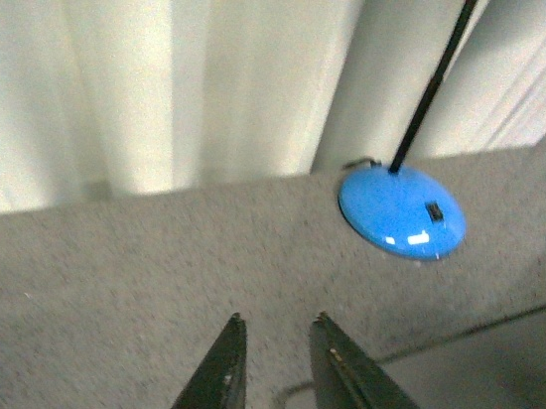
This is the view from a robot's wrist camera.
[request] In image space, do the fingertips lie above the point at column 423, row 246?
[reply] no
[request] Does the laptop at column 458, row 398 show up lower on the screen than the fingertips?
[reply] yes
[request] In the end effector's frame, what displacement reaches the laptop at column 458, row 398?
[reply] right: 6.1 inches, down: 6.9 inches, forward: 4.6 inches
